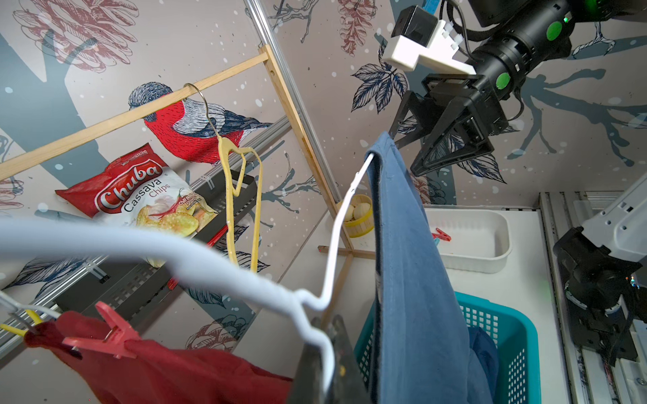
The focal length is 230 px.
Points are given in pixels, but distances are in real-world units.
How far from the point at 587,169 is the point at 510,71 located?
0.606 meters

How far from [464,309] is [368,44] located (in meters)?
0.668

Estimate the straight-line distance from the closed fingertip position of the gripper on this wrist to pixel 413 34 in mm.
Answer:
244

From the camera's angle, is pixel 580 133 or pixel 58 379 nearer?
pixel 58 379

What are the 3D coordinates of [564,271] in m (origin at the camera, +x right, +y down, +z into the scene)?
(0.523, 0.150, 0.489)

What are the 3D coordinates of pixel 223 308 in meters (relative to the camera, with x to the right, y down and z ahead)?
(-0.303, 0.321, 0.700)

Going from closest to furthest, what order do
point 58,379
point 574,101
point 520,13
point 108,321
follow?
point 108,321, point 520,13, point 58,379, point 574,101

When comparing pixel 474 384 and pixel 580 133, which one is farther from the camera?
pixel 580 133

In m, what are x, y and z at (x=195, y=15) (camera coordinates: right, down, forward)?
(-0.347, -0.466, 0.622)

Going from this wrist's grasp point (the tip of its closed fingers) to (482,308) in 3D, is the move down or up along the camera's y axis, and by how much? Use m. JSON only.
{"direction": "down", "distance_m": 0.138}

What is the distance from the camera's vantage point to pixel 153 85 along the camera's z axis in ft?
1.828

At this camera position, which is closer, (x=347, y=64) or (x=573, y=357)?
(x=573, y=357)

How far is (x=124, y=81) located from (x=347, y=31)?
22.98 inches

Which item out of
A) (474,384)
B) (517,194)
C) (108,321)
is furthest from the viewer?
(517,194)

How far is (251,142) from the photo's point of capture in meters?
0.720

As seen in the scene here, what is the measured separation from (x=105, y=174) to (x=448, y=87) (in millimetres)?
638

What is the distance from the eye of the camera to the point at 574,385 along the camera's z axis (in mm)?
369

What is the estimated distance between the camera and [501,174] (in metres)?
0.693

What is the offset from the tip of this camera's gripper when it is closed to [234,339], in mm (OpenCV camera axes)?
(-275, 367, 619)

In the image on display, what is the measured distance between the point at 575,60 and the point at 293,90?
2.488 feet

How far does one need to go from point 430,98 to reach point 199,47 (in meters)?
0.650

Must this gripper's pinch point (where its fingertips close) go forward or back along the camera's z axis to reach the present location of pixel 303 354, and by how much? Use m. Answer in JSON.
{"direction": "back", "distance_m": 0.022}

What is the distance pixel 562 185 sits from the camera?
63.3 centimetres

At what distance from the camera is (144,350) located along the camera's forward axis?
6.58 inches

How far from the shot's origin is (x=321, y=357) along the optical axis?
71mm

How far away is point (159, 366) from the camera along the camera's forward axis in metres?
0.164

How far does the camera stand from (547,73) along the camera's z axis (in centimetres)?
51.8
